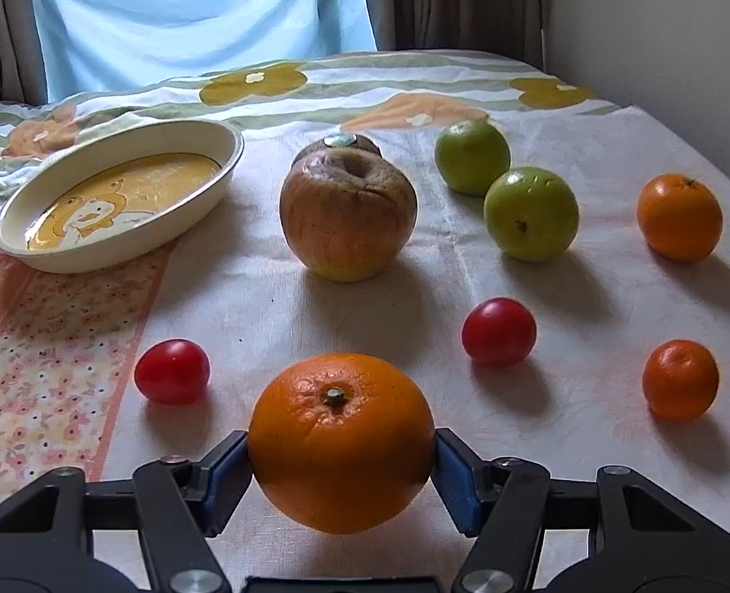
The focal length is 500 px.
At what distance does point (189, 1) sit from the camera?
1.32m

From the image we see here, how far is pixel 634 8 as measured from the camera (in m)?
0.92

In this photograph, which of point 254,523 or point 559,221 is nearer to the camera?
point 254,523

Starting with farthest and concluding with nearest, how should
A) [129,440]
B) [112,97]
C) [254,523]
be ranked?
1. [112,97]
2. [129,440]
3. [254,523]

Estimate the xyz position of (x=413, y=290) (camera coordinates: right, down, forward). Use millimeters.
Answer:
(25, -3, 258)

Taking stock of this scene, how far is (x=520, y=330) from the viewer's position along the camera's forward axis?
8.06 inches

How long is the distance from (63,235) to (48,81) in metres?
1.54

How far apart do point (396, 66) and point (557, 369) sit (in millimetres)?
1099

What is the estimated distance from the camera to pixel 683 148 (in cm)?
38.5

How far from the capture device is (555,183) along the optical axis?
247 millimetres

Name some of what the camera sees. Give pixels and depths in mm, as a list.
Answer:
- table [684,292]: 249 mm
- wrinkled apple [347,212]: 227 mm
- large orange [343,441]: 118 mm
- oval dish [121,199]: 346 mm

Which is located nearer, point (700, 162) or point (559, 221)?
point (559, 221)

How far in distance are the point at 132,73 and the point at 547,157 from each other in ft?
5.05

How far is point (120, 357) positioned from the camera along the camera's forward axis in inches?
9.02

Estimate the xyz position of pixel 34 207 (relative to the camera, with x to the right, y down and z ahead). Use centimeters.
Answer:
(-26.7, -7.8, 33.4)

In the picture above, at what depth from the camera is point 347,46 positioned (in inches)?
60.80

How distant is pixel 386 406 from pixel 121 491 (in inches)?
2.69

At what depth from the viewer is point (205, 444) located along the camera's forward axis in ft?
0.62
